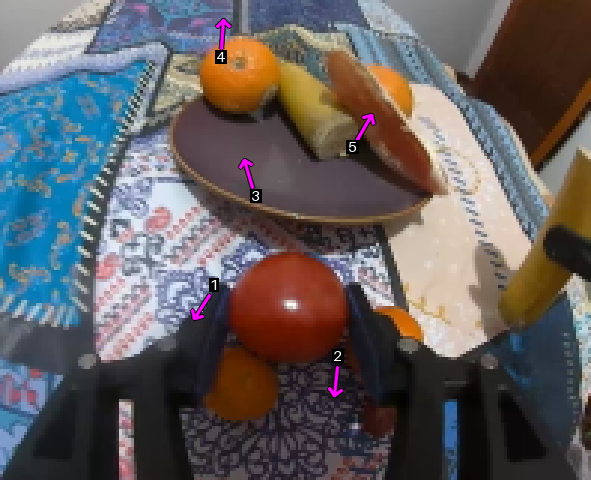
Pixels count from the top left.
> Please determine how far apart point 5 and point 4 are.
12.6 inches.
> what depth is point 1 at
3.6 inches.
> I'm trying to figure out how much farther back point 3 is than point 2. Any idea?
2.0 inches.
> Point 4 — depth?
12.0 inches.
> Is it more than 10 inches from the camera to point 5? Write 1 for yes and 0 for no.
0
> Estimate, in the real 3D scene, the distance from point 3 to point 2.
5.7 inches.
